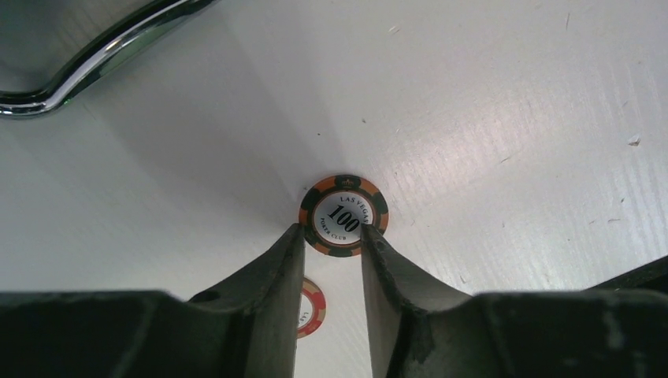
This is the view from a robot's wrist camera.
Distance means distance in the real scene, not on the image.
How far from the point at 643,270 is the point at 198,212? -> ~22.3 cm
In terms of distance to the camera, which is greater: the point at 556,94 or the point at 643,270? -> the point at 643,270
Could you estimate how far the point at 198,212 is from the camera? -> ~15.0 cm
